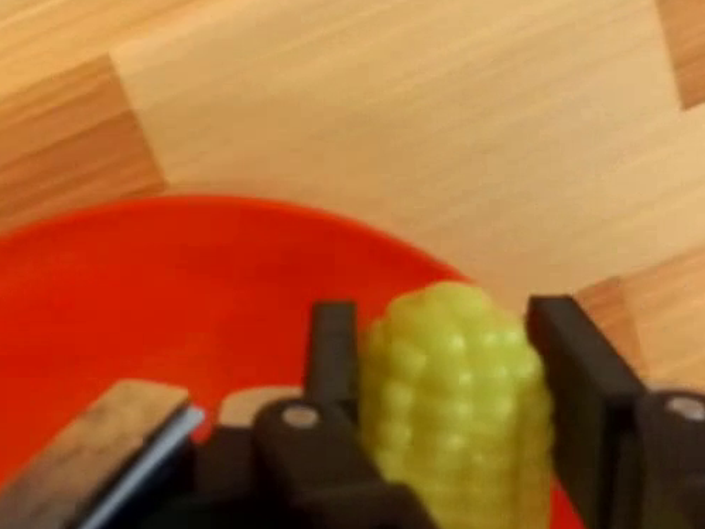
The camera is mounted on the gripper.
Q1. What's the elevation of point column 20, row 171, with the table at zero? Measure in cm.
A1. About 0.0 centimetres.

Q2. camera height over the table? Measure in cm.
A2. About 20.7 centimetres.

